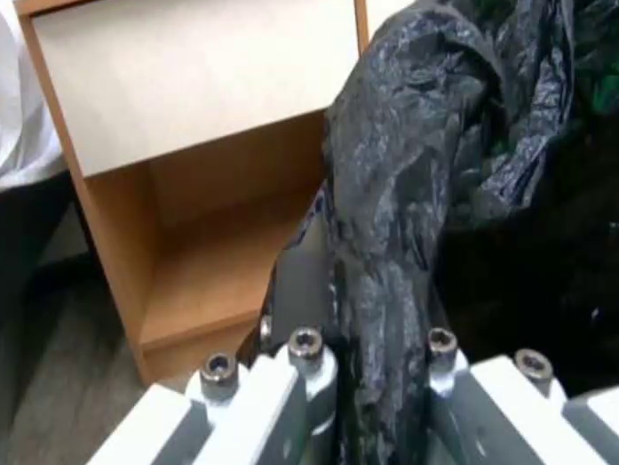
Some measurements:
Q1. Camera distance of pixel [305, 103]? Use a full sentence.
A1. Pixel [305, 103] lies at roughly 21.6 inches from the camera.

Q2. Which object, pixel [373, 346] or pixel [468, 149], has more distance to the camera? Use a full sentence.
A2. Between pixel [468, 149] and pixel [373, 346], the one that lies farther from the camera is pixel [468, 149].

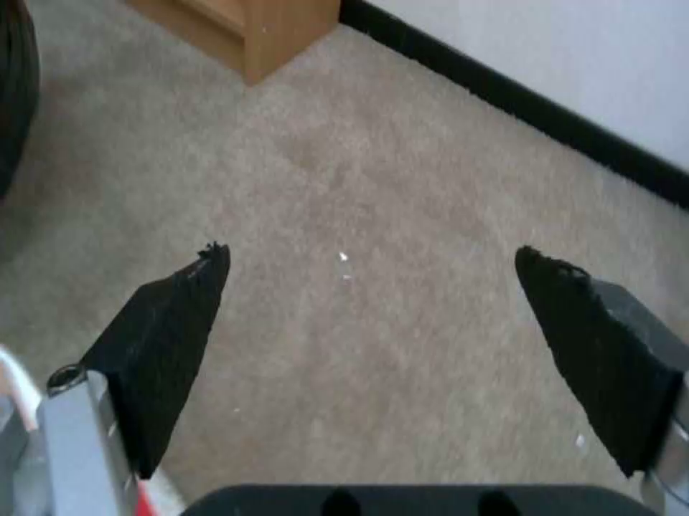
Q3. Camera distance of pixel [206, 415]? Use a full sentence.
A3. Pixel [206, 415] lies at roughly 11.2 inches from the camera.

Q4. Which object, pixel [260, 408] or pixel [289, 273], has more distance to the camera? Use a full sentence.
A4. Between pixel [289, 273] and pixel [260, 408], the one that lies farther from the camera is pixel [289, 273].

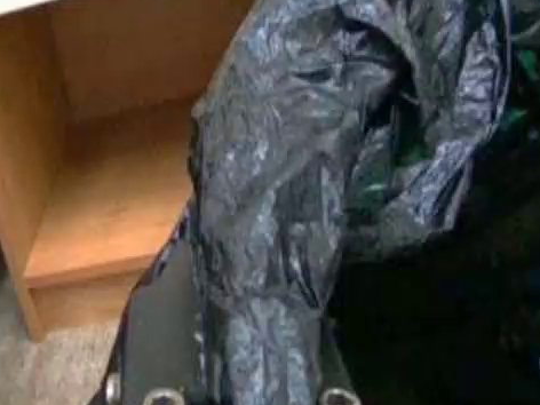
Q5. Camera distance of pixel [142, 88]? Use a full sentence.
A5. Pixel [142, 88] lies at roughly 32.1 inches from the camera.

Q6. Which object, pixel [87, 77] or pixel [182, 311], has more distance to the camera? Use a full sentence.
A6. Between pixel [182, 311] and pixel [87, 77], the one that lies farther from the camera is pixel [87, 77].

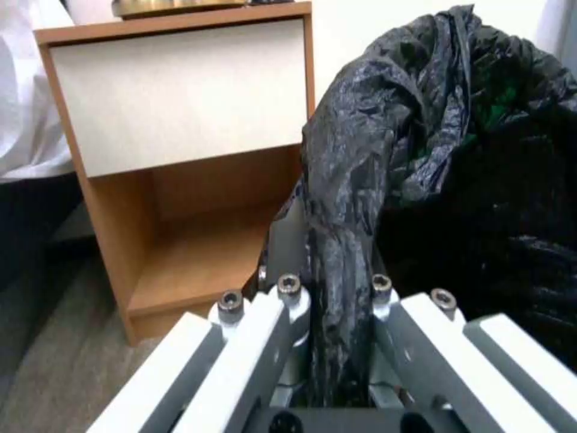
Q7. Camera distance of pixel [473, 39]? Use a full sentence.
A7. Pixel [473, 39] lies at roughly 6.2 inches from the camera.

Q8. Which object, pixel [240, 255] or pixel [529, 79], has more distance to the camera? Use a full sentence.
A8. Between pixel [529, 79] and pixel [240, 255], the one that lies farther from the camera is pixel [240, 255].

